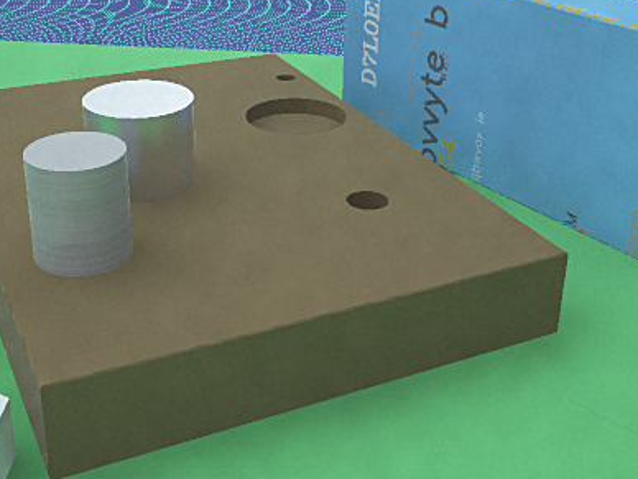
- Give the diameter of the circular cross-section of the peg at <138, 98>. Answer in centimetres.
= 3
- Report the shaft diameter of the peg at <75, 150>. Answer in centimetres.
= 3
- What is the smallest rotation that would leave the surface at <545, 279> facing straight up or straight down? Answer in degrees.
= 90
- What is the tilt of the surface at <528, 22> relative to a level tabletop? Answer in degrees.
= 90
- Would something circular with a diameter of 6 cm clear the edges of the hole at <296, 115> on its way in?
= no
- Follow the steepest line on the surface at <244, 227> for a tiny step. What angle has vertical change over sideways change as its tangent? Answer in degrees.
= 0
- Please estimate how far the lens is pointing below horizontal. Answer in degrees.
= 28
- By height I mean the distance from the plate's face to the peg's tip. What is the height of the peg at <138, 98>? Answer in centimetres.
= 3
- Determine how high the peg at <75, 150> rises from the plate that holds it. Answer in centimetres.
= 3
